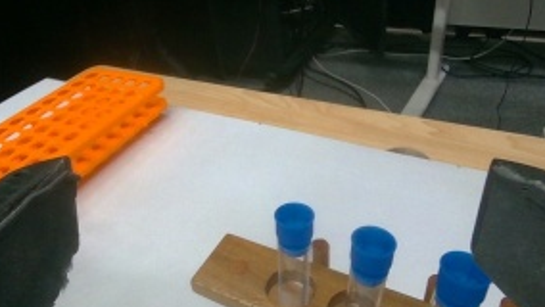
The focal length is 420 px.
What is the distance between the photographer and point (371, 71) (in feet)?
6.21

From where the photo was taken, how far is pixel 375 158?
39.7 cm

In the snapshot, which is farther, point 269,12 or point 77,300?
point 269,12

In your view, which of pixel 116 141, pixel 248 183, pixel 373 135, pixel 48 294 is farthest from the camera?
pixel 373 135

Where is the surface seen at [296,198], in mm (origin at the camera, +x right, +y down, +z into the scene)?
(20, 39, 363)

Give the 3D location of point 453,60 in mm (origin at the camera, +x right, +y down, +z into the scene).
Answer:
(769, -398, 1858)

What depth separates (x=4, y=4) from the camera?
1.13 m

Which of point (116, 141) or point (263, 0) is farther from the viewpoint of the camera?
point (263, 0)

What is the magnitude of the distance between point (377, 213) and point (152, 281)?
182 millimetres

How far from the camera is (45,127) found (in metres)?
0.41

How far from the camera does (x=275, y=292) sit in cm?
19.3

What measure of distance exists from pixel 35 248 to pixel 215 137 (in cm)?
38.6

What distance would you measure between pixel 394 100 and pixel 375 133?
1.28 meters

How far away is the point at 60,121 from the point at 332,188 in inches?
11.22

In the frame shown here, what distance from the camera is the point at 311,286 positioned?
0.19 m

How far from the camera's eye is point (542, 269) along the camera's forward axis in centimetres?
7.6

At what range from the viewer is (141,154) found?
0.44 m

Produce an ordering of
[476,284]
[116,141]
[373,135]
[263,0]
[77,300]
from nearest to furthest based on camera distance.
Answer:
[476,284] < [77,300] < [116,141] < [373,135] < [263,0]

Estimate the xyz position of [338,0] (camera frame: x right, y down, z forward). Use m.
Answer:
(0.319, -0.746, 2.071)

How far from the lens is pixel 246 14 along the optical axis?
1534mm

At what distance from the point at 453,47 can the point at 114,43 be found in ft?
4.88

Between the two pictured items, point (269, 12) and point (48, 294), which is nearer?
point (48, 294)

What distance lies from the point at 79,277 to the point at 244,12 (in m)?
1.37
